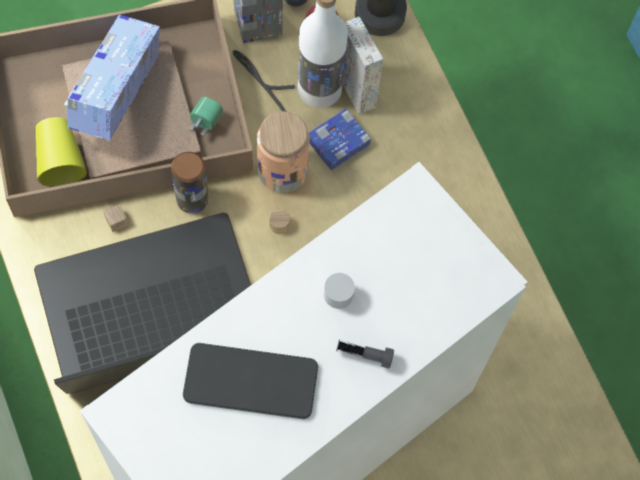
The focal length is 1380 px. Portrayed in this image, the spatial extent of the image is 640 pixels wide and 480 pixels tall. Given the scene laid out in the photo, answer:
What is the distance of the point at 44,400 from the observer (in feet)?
9.199

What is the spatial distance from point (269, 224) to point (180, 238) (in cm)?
14.8

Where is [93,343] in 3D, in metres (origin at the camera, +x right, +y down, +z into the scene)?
(-0.356, 0.163, 2.161)

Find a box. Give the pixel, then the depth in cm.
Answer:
(113, 77), 219.7 cm

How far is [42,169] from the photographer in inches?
86.80

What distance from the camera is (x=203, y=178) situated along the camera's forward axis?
2.163 m

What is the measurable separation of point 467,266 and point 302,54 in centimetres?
62.6

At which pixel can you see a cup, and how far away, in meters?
(57, 154), 2.206 meters

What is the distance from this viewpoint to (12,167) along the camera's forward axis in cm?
227.9

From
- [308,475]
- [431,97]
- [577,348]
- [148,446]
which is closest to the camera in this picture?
[148,446]

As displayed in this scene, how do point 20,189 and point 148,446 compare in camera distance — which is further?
point 20,189

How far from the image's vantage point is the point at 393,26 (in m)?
2.373

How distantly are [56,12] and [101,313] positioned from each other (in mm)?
1180

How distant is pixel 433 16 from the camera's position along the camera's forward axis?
10.402 feet

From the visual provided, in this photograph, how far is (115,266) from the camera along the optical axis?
2.211 meters

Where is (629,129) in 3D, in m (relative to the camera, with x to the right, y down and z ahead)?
(0.693, -0.247, 3.080)

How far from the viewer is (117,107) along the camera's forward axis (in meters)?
2.183

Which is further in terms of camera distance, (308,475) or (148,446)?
(308,475)

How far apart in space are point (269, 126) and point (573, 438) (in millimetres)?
681
